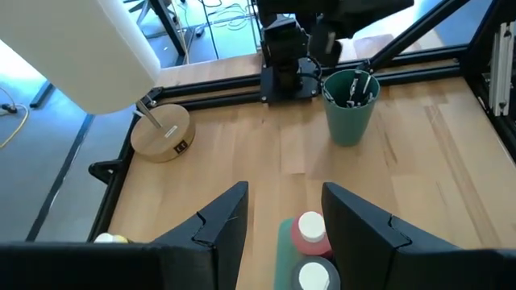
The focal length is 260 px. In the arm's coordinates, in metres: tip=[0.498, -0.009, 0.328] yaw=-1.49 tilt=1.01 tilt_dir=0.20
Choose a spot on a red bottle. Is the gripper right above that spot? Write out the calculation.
Red bottle: at (310, 241)
Going straight down, the gripper lands at: (307, 275)
Error right in the image: about 0.007 m
Error up in the image: about 0.034 m
Image right, in the arm's axes = (cos(yaw), sin(yaw)) = (cos(-1.49), sin(-1.49)) = (0.081, -0.997)
Image up, in the arm's axes = (-sin(yaw), cos(yaw)) = (0.997, 0.081)
Move = error right * image right + error up * image up = 0.007 * (0.081, -0.997) + 0.034 * (0.997, 0.081) = (0.034, -0.004) m
Goal = tip + move = (0.498, -0.009) + (0.034, -0.004) = (0.532, -0.013) m
Length of the move = sqrt(0.034^2 + (-0.004)^2) = 0.034 m
Lined up (within 0.02 m)? 0.034 >= 0.02, so no
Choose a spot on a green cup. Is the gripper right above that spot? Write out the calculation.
Green cup: at (348, 119)
Going straight down, the gripper lands at: (307, 275)
Error right in the image: about 0.087 m
Error up in the image: about 0.233 m
Image right, in the arm's axes = (cos(yaw), sin(yaw)) = (cos(-1.49), sin(-1.49)) = (0.081, -0.997)
Image up, in the arm's axes = (-sin(yaw), cos(yaw)) = (0.997, 0.081)
Move = error right * image right + error up * image up = 0.087 * (0.081, -0.997) + 0.233 * (0.997, 0.081) = (0.239, -0.068) m
Goal = tip + move = (0.498, -0.009) + (0.239, -0.068) = (0.737, -0.077) m
Length of the move = sqrt(0.239^2 + (-0.068)^2) = 0.248 m
Lined up (within 0.02 m)? 0.248 >= 0.02, so no
